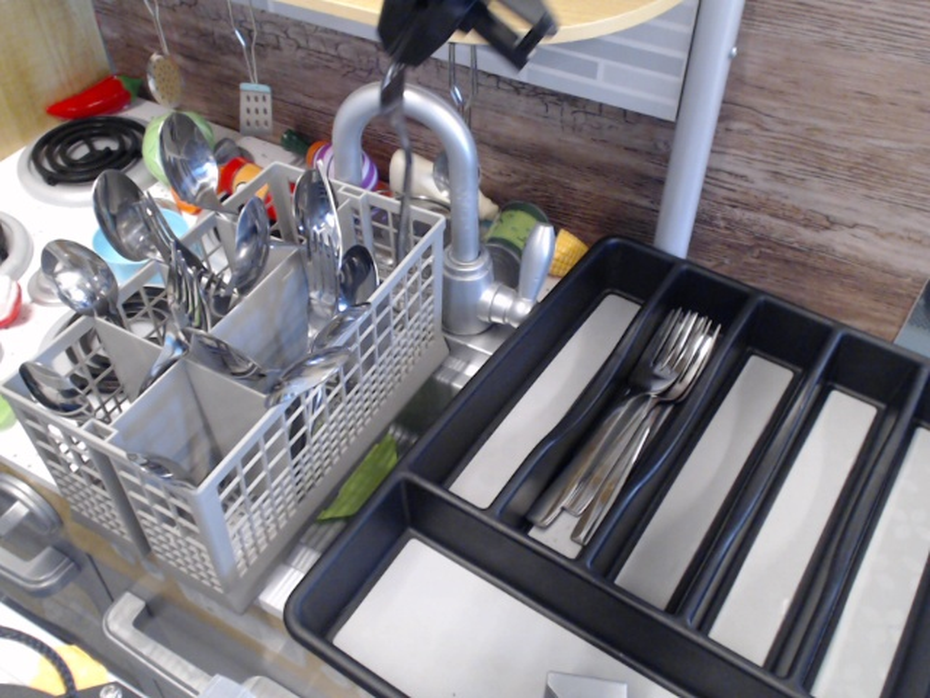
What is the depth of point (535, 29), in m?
0.38
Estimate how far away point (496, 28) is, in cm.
38.8
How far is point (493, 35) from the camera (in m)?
0.39
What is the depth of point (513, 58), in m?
0.39
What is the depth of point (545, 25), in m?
0.38
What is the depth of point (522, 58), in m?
0.39
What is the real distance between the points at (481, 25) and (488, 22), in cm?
0.4
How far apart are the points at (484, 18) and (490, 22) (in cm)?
0.3
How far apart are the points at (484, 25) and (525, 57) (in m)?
0.02
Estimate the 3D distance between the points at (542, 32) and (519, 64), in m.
0.02
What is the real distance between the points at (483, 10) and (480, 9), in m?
0.001
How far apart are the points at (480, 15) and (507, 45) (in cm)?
1.8
